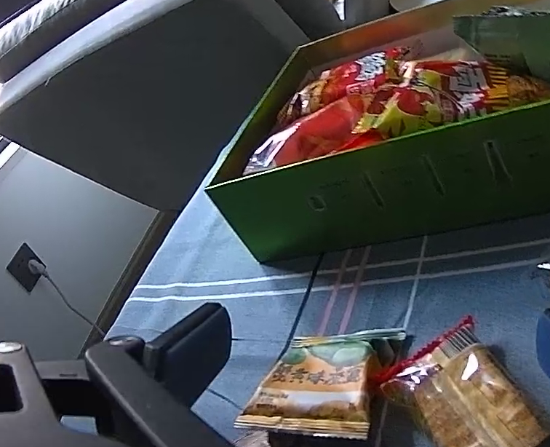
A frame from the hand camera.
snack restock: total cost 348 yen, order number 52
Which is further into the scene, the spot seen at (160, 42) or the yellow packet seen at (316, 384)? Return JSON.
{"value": "spot seen at (160, 42)"}
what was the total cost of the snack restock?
the total cost was 348 yen.
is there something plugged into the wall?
yes, a cord is plugged into the wall outlet.
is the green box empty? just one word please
no
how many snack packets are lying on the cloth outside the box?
two packets
